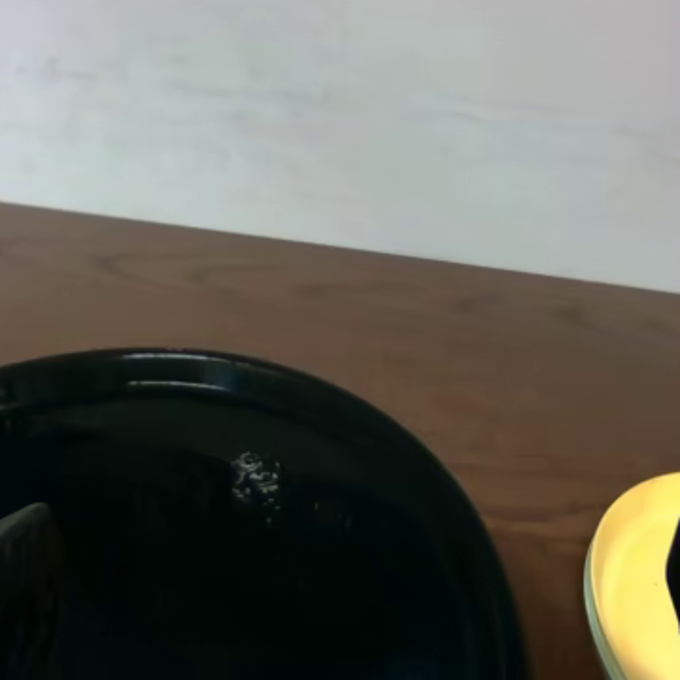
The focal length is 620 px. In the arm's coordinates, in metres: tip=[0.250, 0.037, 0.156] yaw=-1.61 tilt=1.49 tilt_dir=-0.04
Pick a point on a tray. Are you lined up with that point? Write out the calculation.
Tray: at (325, 408)
Going straight down, the gripper lands: below the picture
Offset right in the picture ≈ -0.018 m
Offset up in the picture ≈ 0.238 m
Picture right, in the arm's axes = (cos(yaw), sin(yaw)) = (cos(-1.61), sin(-1.61)) = (-0.039, -0.999)
Picture up, in the arm's axes = (-sin(yaw), cos(yaw)) = (0.999, -0.039)
Move = offset right × picture right + offset up × picture up = -0.018 × (-0.039, -0.999) + 0.238 × (0.999, -0.039) = (0.238, 0.009) m
New position = tip + move = (0.250, 0.037) + (0.238, 0.009) = (0.488, 0.046) m
Distance to move = √(0.238² + 0.009²) = 0.238 m
Lined up (within 0.02 m)? 0.238 ≥ 0.02, so no
